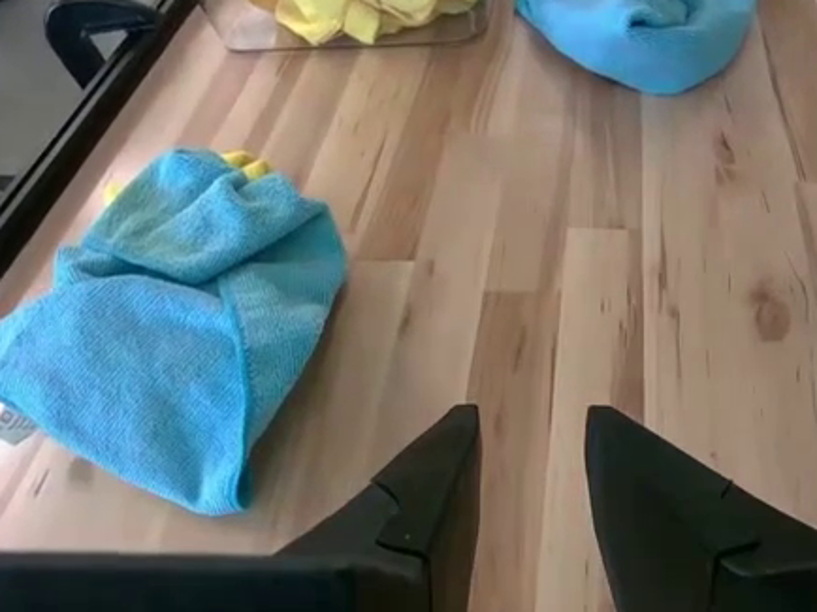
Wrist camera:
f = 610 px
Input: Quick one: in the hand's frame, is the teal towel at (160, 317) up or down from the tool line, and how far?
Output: 0.036m down
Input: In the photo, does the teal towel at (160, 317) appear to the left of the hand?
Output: yes
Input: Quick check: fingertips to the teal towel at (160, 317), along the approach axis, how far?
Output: 0.175m
